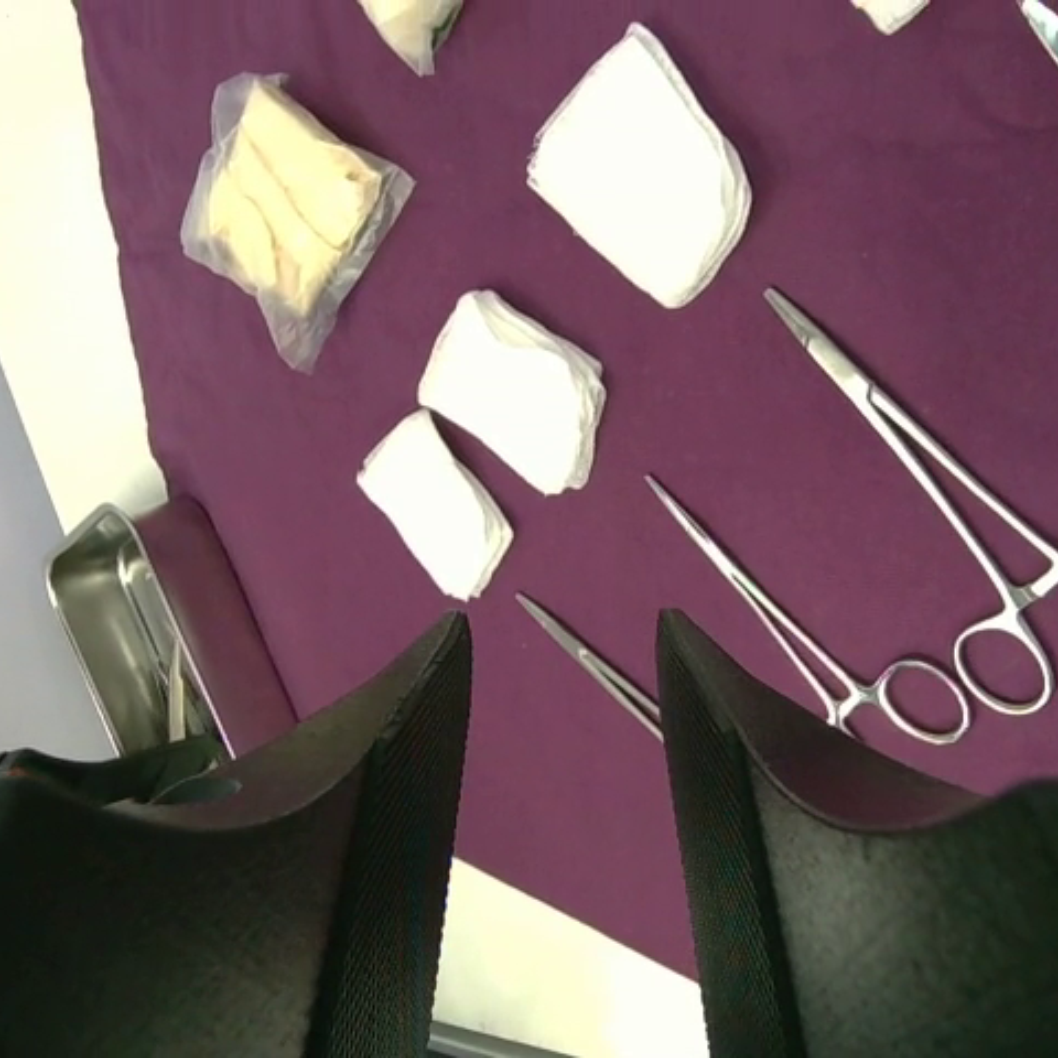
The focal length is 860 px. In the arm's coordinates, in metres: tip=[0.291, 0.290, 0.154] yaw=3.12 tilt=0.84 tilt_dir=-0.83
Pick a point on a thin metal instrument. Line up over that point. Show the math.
Thin metal instrument: at (900, 430)
Going straight down, the gripper lands at: (852, 487)
Gap right in the image ≈ 0.012 m
Gap up in the image ≈ 0.018 m
Image right, in the arm's axes = (cos(yaw), sin(yaw)) = (cos(3.12), sin(3.12)) = (-1.000, 0.022)
Image up, in the arm's axes = (-sin(yaw), cos(yaw)) = (-0.022, -1.000)
Move = gap right × image right + gap up × image up = 0.012 × (-1.000, 0.022) + 0.018 × (-0.022, -1.000) = (-0.012, -0.018) m
New position = tip + move = (0.291, 0.290) + (-0.012, -0.018) = (0.279, 0.272) m
Length of the move = √((-0.012)² + (-0.018)²) = 0.022 m
Lined up before moving (within 0.02 m)? 0.022 ≥ 0.02, so no
